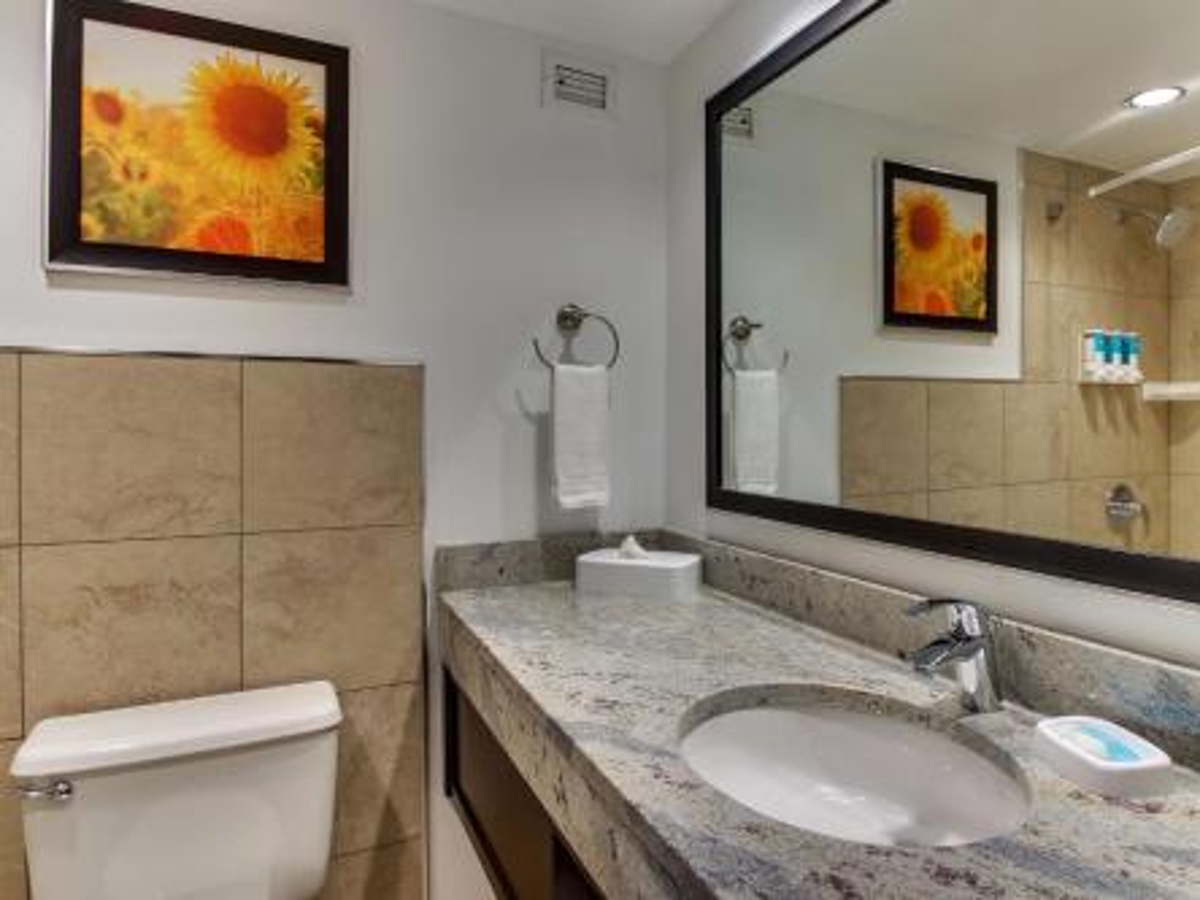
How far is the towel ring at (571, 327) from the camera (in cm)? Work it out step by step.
Endpoints: (531, 339), (621, 339)
Physical span: about 20.7 cm
Span in the image = 621 - 531 = 90 px
Focal length: about 730 px
Distance from the camera = focal length * physical span / span in the image = 730 * 20.7 / 90 = 167.9 cm
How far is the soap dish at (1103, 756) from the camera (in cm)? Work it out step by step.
Endpoints: (1036, 723), (1167, 789)
Physical span: about 15.0 cm
Span in the image = sqrt((1167 - 1036)^2 + (789 - 723)^2) = 147 px
Distance from the camera = focal length * physical span / span in the image = 730 * 15.0 / 147 = 74.5 cm
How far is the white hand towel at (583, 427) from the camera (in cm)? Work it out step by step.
Endpoints: (580, 363), (581, 508)
Physical span: about 32.2 cm
Span in the image = sqrt((581 - 580)^2 + (508 - 363)^2) = 145 px
Distance from the camera = focal length * physical span / span in the image = 730 * 32.2 / 145 = 162.1 cm
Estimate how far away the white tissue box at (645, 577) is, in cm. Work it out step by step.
Endpoints: (575, 570), (701, 576)
Physical span: about 26.4 cm
Span in the image = sqrt((701 - 575)^2 + (576 - 570)^2) = 126 px
Distance from the camera = focal length * physical span / span in the image = 730 * 26.4 / 126 = 153.0 cm
